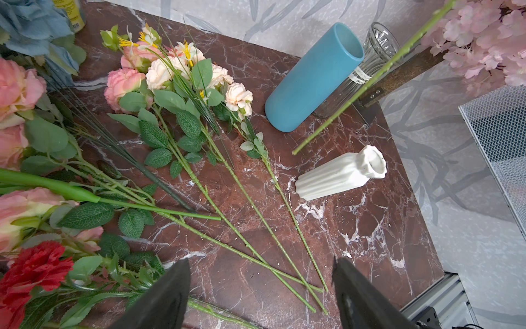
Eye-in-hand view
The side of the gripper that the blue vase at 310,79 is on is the right.
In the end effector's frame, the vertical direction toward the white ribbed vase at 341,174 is down.
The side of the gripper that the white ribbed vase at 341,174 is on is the right.
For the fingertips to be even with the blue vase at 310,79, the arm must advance 0.299 m.
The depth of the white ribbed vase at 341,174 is 0.316 m.
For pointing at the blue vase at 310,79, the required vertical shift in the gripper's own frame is up.
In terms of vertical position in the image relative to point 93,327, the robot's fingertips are further up.
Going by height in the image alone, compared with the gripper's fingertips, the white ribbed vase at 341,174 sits higher.
